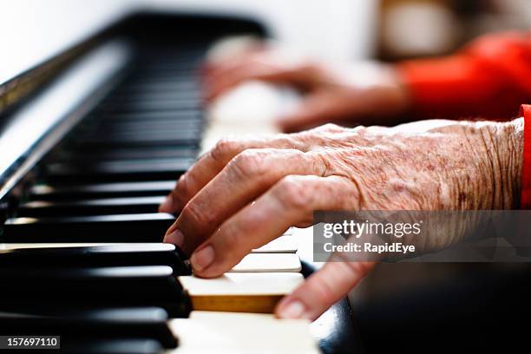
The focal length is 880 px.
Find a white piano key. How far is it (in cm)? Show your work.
Position in the image: (242, 284)
Edge pixels: (182, 285), (303, 280)
Apparent size = sqrt((303 - 182)**2 + (285 - 280)**2) = 121 px
Actual size ~ 5.2 cm
Depth = focal length * actual size / apparent size = 880 * 5.2 / 121 = 37.8 cm
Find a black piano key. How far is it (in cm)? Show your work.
Position in the image: (88, 229)
Edge pixels: (3, 231), (172, 222)
Apparent size = sqrt((172 - 3)**2 + (231 - 222)**2) = 169 px
Actual size ~ 8.2 cm
Depth = focal length * actual size / apparent size = 880 * 8.2 / 169 = 42.7 cm
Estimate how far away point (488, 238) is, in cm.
45.0
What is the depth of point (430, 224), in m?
0.417
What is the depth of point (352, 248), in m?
0.386
